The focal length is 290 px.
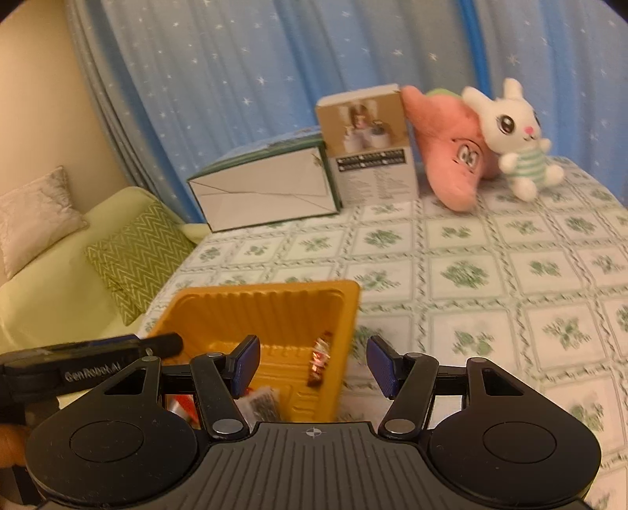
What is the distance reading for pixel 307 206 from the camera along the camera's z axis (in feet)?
1.602

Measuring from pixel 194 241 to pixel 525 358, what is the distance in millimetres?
1204

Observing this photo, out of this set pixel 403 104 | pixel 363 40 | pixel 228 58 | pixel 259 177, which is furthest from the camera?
pixel 228 58

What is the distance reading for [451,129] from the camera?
37.7cm

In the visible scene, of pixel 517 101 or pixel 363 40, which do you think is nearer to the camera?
pixel 517 101

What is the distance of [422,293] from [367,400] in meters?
0.129

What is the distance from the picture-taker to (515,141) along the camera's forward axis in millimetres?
317

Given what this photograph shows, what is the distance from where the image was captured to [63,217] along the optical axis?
2.864 ft

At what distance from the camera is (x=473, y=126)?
14.17 inches

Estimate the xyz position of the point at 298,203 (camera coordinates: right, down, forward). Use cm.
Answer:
(-2.4, -11.6, 48.8)

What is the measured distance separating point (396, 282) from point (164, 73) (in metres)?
1.150

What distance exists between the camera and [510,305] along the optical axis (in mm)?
241

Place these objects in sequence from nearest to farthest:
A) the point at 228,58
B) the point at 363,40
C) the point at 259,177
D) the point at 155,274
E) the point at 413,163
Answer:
the point at 413,163 < the point at 259,177 < the point at 363,40 < the point at 228,58 < the point at 155,274

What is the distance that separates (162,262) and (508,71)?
1.250m

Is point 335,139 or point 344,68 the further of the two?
point 344,68

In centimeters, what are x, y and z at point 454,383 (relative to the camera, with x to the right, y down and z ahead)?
(4.4, 3.5, 8.0)

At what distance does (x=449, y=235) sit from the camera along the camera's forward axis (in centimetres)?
35.2

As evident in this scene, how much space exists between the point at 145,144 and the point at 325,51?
0.927 m

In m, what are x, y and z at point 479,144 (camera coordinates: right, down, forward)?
(0.258, -0.197, 0.371)

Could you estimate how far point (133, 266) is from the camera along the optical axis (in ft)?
3.243

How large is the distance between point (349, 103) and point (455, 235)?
0.792ft

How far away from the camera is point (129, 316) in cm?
102.0
